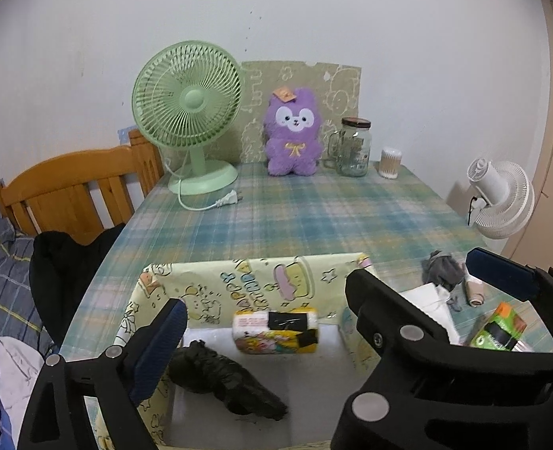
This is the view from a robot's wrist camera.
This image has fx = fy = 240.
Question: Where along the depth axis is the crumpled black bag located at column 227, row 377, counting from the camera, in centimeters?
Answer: 15.6 cm

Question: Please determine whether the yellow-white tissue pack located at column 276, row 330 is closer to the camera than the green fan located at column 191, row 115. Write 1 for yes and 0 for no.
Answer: 1

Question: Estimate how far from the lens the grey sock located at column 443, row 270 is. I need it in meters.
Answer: 0.264 m

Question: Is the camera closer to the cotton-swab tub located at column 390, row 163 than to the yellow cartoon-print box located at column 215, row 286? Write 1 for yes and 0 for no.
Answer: 0

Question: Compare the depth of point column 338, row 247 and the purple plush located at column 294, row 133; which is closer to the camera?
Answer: Point column 338, row 247

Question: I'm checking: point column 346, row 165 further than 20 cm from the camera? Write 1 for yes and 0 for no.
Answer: 1

